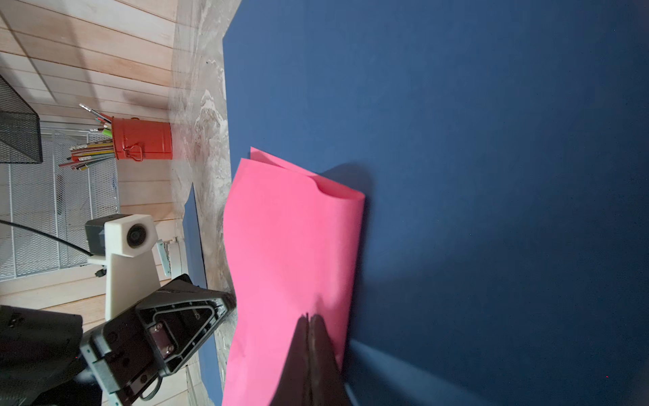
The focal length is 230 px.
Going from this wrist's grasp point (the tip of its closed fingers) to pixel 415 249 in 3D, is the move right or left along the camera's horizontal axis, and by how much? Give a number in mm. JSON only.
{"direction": "right", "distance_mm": 27}

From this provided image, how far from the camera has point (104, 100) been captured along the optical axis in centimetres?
58.0

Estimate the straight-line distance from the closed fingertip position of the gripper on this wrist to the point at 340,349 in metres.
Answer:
0.013

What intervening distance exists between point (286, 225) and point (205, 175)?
0.659ft

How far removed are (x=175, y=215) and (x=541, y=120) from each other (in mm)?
784

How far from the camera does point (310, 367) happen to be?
0.221ft

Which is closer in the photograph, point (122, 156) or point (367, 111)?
point (367, 111)

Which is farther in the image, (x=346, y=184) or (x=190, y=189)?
(x=190, y=189)

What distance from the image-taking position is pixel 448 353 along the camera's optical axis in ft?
0.181

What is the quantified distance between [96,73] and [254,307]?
621mm

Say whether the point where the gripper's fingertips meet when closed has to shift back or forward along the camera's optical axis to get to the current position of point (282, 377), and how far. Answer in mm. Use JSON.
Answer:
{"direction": "back", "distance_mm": 30}

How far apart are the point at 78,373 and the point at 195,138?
10.16 inches

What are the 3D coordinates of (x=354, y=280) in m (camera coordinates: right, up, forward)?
(0.015, -0.027, 0.081)

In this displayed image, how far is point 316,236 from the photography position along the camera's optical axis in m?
0.091

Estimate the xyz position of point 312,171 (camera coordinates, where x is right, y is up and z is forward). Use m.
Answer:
(0.000, 0.011, 0.092)

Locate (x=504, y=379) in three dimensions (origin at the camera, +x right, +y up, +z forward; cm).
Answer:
(3.9, -3.4, 4.6)

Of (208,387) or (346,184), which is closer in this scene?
(346,184)

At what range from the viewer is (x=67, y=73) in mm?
474

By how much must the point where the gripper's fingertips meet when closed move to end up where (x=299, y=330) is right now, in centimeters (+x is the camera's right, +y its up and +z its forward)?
(-0.6, 0.6, -1.2)

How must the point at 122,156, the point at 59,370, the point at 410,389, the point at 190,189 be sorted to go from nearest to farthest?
the point at 410,389
the point at 59,370
the point at 190,189
the point at 122,156

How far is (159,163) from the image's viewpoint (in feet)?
2.534

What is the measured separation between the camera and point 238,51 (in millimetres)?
151

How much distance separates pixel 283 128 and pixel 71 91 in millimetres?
726

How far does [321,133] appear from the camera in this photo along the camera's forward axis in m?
0.087

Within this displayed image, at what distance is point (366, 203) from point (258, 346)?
0.139 m

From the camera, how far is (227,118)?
7.10 inches

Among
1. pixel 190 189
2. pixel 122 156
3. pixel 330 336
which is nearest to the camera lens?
pixel 330 336
